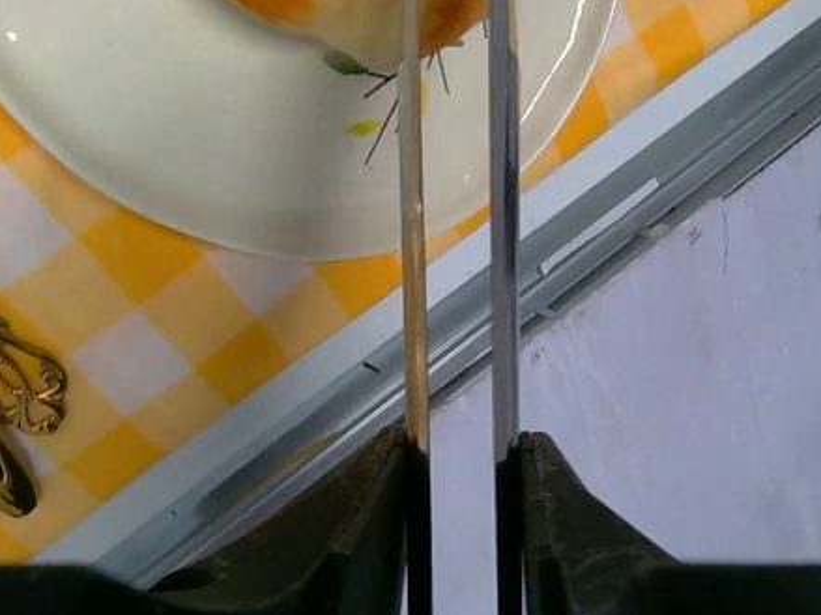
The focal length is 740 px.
> The gripper needs to line up with the plate at <214, 122>; what side-to-side move does that take (m)?
left: 0.077
> Robot self-check: advance 0.14 m in gripper direction; still short of the plate at <214, 122>? True or false?
False.
